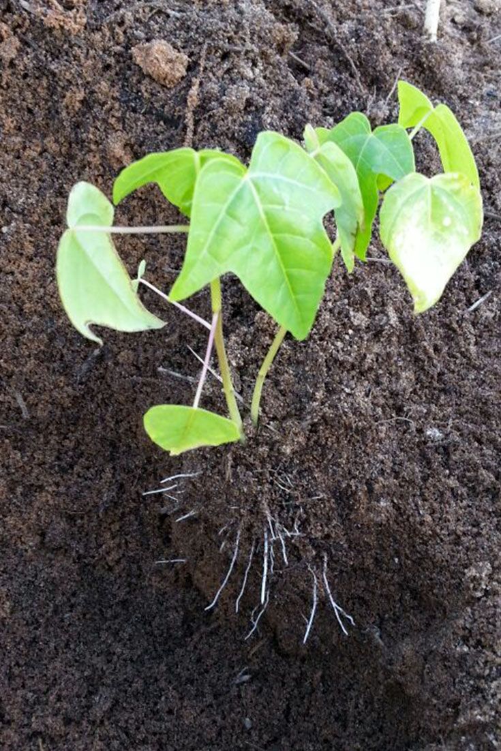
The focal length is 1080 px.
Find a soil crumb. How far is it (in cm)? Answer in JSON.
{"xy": [161, 61], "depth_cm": 37.3}
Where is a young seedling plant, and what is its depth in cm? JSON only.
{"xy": [274, 242], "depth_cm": 27.4}
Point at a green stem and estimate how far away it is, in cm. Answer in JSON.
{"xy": [223, 358], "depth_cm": 31.8}
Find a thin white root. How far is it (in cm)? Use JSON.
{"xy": [228, 572], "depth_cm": 35.7}
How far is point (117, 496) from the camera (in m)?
0.375
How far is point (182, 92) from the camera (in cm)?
37.5
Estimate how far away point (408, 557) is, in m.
0.347
